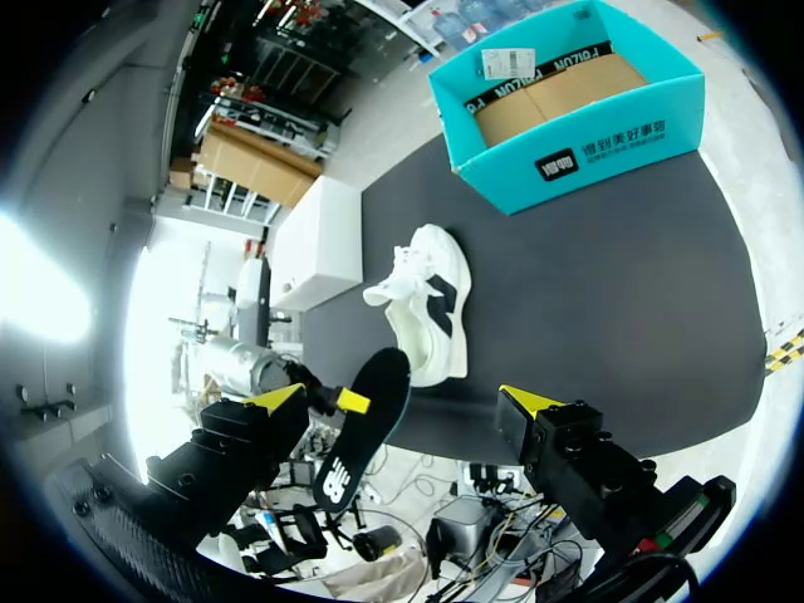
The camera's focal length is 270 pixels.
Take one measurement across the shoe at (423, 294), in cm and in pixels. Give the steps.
Actual span ≈ 24.9 cm
Opposite edges: (397, 247), (466, 372)
Apparent span = √((466 - 397)² + (372 - 247)²) = 143 px
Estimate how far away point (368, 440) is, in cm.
30.4
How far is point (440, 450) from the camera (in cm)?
44.1
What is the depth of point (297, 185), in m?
3.296
